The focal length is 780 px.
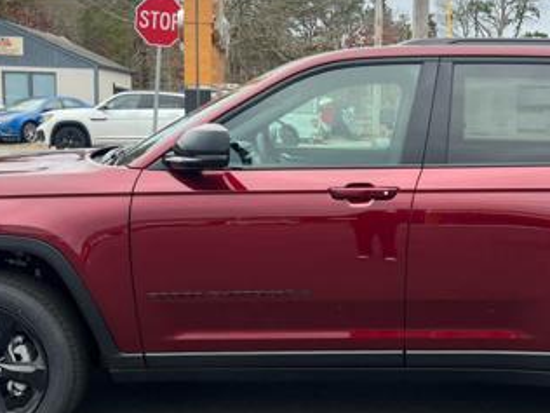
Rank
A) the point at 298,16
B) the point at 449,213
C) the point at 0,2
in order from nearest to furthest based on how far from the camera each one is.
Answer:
the point at 449,213, the point at 298,16, the point at 0,2

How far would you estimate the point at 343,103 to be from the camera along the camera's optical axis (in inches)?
136

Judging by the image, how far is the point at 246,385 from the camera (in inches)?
169

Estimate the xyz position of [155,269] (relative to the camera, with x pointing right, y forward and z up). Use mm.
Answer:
(-491, 3323, -263)

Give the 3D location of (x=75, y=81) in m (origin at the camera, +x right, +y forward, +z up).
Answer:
(-9.33, 38.55, 5.91)

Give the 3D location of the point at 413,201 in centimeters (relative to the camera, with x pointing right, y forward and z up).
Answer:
(57, 317, 2)

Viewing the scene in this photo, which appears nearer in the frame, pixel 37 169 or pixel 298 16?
pixel 37 169

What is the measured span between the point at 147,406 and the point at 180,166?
4.79ft

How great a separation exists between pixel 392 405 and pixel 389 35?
53844 mm

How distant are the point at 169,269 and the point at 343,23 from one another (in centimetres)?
5265

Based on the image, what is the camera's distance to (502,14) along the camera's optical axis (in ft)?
156

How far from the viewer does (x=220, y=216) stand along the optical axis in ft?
10.7

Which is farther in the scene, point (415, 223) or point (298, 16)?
point (298, 16)

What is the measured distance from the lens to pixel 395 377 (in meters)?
3.40

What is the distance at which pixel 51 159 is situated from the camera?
3.95m

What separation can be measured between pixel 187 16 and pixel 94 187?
31.2 ft

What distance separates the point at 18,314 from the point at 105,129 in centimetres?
1720

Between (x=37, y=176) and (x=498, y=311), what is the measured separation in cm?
205

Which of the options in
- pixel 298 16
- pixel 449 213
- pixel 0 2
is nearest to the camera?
pixel 449 213

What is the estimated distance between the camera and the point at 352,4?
2142 inches

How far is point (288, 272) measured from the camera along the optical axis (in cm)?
326

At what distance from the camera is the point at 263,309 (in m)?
3.32
